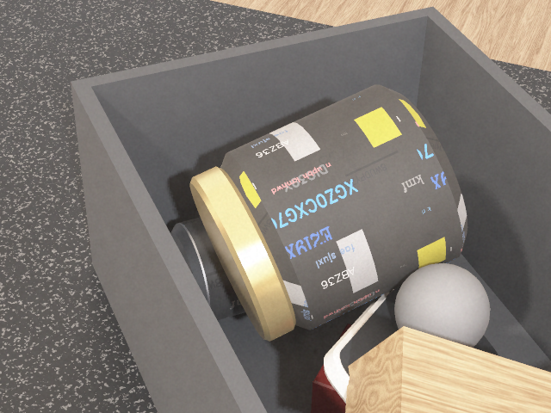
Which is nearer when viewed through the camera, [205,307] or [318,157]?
[205,307]

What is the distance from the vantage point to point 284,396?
1.703 ft

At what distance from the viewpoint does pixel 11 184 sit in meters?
0.65

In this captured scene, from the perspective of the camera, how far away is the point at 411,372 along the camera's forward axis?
0.37 m

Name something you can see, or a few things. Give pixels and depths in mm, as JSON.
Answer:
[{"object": "jar", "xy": [331, 211], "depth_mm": 433}]

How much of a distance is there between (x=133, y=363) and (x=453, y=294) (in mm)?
180

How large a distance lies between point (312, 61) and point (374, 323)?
168 millimetres

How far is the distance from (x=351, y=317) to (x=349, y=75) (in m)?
0.13

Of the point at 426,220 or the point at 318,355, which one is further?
the point at 318,355

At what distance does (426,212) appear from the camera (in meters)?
0.44

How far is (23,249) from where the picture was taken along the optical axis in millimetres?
601

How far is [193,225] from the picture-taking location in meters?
0.54

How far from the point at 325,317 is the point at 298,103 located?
6.09 inches

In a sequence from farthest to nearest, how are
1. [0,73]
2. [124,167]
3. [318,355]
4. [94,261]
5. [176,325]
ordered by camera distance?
1. [0,73]
2. [94,261]
3. [318,355]
4. [124,167]
5. [176,325]

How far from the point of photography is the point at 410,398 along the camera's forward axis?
1.192ft

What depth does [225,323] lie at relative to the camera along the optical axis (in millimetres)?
556

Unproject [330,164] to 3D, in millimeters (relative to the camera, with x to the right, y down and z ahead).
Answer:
(22, -17, 438)

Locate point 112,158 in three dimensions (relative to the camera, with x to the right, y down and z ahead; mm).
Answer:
(-71, -21, 469)
